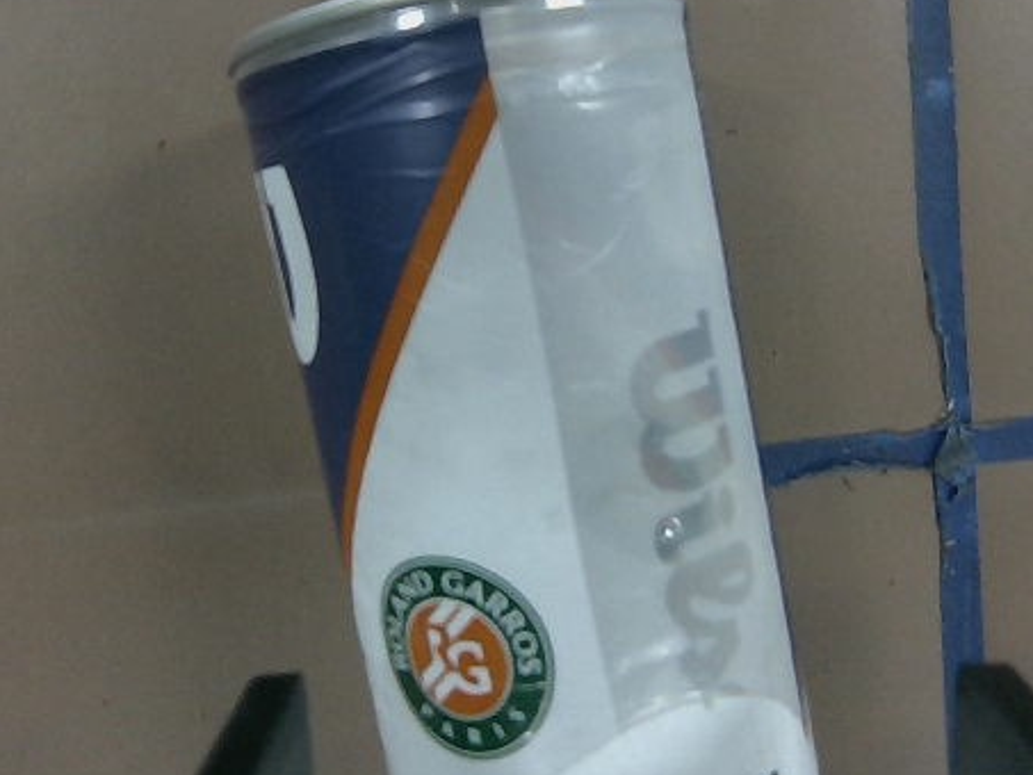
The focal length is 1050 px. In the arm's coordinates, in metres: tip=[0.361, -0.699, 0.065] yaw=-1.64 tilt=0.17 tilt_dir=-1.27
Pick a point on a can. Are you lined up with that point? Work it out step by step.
Can: pixel (486, 192)
Going straight down, the gripper lands at: (625, 701)
Error right in the picture: about -0.021 m
Error up in the picture: about 0.077 m
Picture right, in the arm's axes = (cos(yaw), sin(yaw)) = (cos(-1.64), sin(-1.64)) = (-0.069, -0.998)
Picture up, in the arm's axes = (-sin(yaw), cos(yaw)) = (0.998, -0.069)
Move = error right * picture right + error up * picture up = -0.021 * (-0.069, -0.998) + 0.077 * (0.998, -0.069) = (0.078, 0.016) m
Target = tip + move = (0.361, -0.699) + (0.078, 0.016) = (0.439, -0.683) m
Length of the move = sqrt(0.078^2 + 0.016^2) = 0.080 m
Lined up (within 0.02 m)? 0.080 >= 0.02, so no
